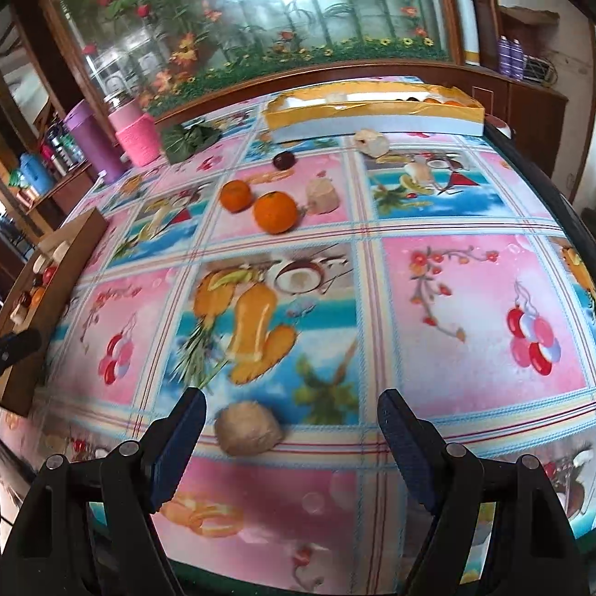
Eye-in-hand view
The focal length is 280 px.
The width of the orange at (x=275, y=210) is 3.4 cm.
